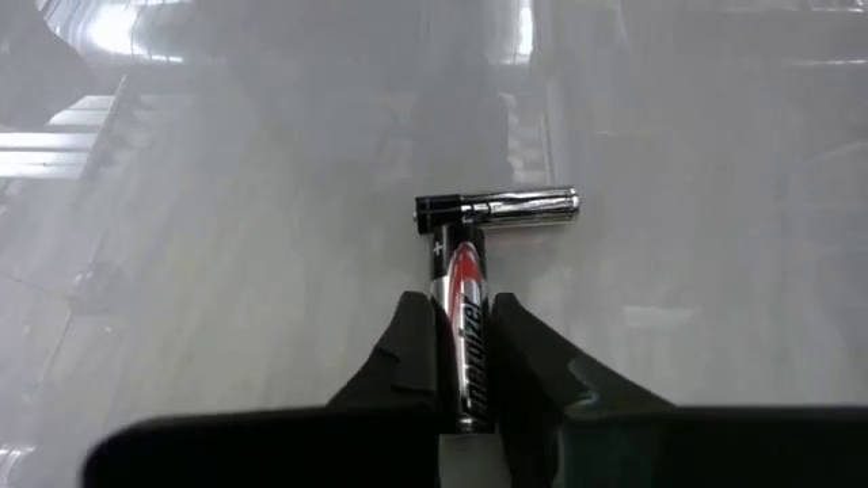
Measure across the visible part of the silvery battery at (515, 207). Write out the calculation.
Physical size ≈ 4.5 cm
Endpoints: (414, 215), (580, 203)
Size in the image = sqrt((580 - 414)^2 + (215 - 203)^2) = 166 px
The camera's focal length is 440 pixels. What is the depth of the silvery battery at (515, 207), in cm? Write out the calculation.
Distance from the camera = focal length * physical size / size in the image = 440 * 4.5 / 166 = 11.9 cm
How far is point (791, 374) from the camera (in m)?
0.102
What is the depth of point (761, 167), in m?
0.126
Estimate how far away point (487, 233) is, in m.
0.113
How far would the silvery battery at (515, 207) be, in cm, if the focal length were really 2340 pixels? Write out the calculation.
Distance from the camera = focal length * physical size / size in the image = 2340 * 4.5 / 166 = 63.4 cm
